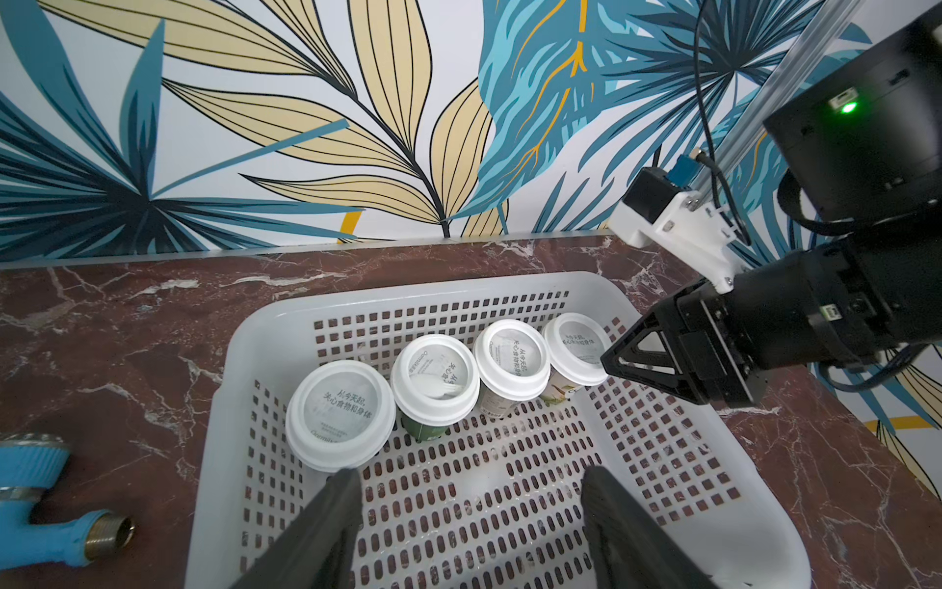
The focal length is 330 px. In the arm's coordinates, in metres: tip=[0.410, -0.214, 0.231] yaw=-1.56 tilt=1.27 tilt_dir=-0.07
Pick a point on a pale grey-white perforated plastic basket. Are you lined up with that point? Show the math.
Pale grey-white perforated plastic basket: pixel (408, 289)
Where the gripper would land if lowered vertically: (395, 582)
Gap right in the picture ≈ -0.026 m, after correcting for the viewing angle (in raw pixels, the point is right of the landing spot)
Gap up in the picture ≈ 0.171 m
Picture right, in the arm's axes = (cos(yaw), sin(yaw)) = (cos(-1.56), sin(-1.56)) = (0.011, -1.000)
Picture up, in the arm's axes = (-sin(yaw), cos(yaw)) = (1.000, 0.011)
Move = gap right * picture right + gap up * picture up = -0.026 * (0.011, -1.000) + 0.171 * (1.000, 0.011) = (0.171, 0.028) m
Goal = tip + move = (0.410, -0.214) + (0.171, 0.028) = (0.581, -0.186) m
Length of the move = sqrt(0.171^2 + 0.028^2) = 0.173 m
Lined up (within 0.02 m)? 0.173 >= 0.02, so no
